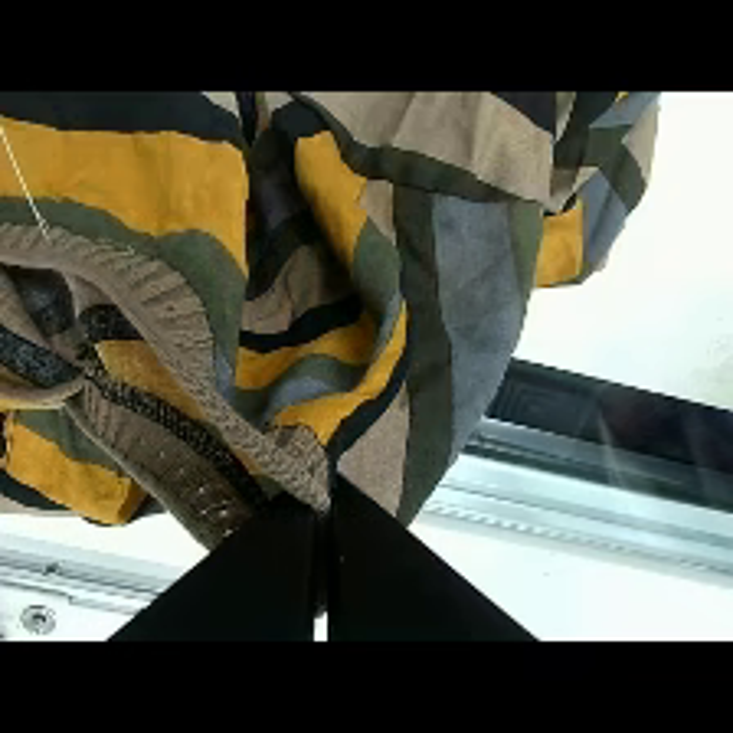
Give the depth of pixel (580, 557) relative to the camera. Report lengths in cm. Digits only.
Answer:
44.4
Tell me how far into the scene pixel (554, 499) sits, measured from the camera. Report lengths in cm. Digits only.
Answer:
42.9
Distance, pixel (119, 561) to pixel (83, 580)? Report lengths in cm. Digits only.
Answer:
2.8
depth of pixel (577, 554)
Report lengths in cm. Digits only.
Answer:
44.3
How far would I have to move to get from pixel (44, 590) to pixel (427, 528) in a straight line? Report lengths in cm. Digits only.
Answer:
23.2
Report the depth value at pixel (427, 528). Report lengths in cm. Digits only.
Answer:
43.1
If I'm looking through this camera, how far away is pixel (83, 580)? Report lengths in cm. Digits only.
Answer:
45.0
